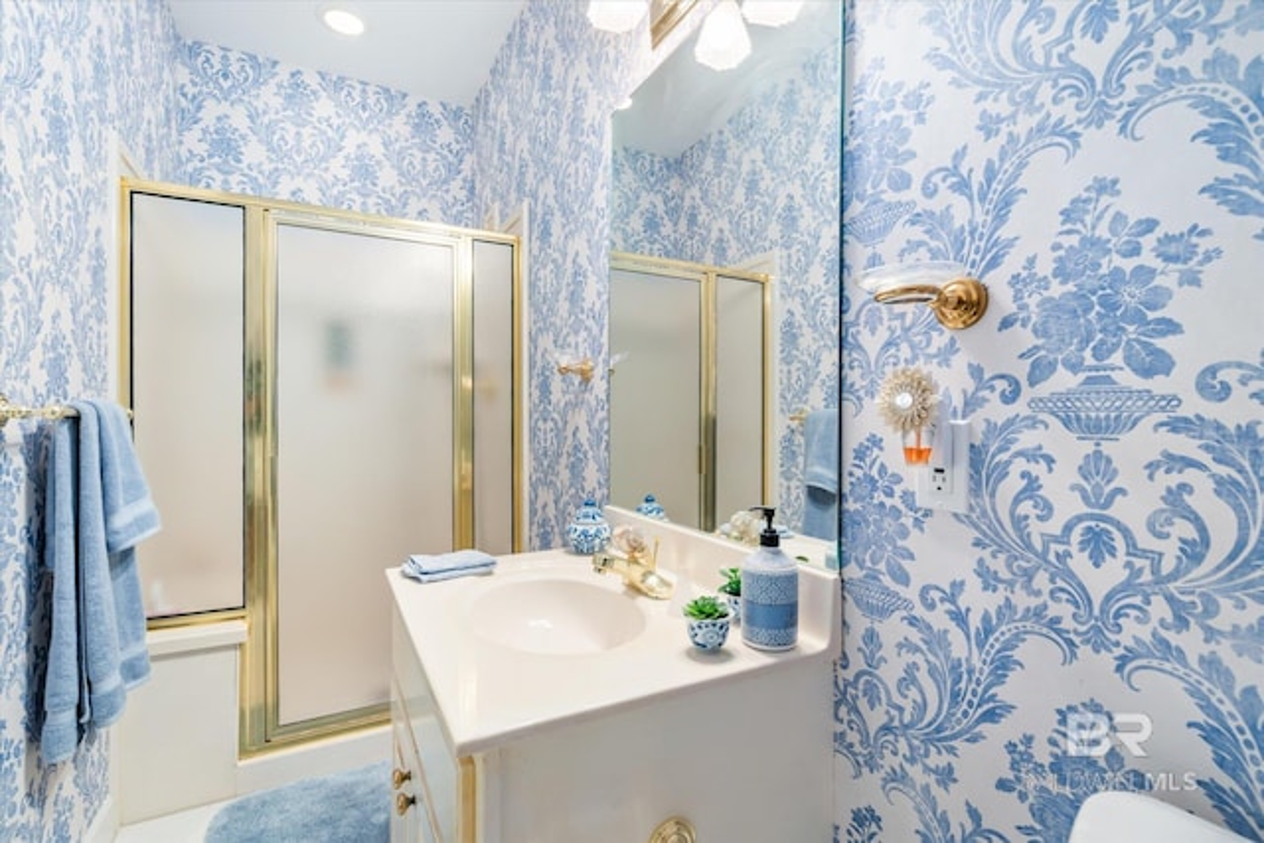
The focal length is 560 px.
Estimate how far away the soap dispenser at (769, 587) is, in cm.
80.0
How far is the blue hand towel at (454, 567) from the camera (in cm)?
126.1
